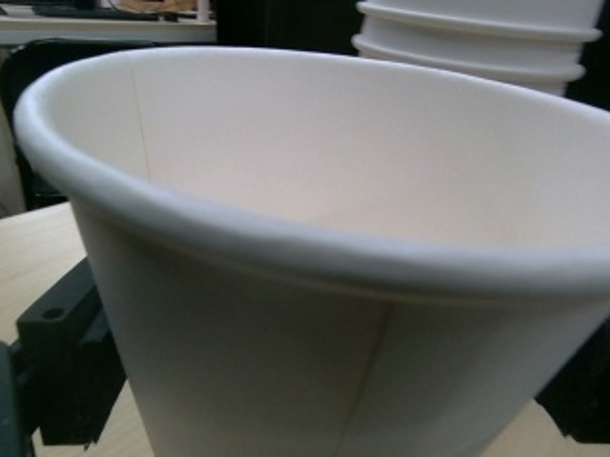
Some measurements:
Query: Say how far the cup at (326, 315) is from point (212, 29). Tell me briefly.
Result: Estimated: 194.3 centimeters.
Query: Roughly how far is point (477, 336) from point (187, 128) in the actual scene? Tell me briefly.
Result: My estimate is 6.8 centimeters.
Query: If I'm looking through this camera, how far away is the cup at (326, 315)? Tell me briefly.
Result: The depth is 3.6 centimeters.
